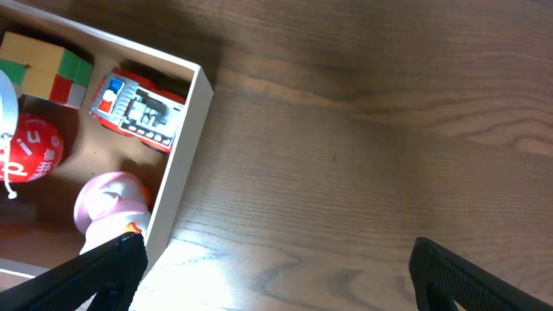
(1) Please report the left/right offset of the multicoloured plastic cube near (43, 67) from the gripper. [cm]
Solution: 20.3 to the left
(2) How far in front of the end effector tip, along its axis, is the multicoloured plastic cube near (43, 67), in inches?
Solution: 7.1
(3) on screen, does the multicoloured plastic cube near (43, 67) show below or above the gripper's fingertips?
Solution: above
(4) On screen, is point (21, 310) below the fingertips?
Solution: yes
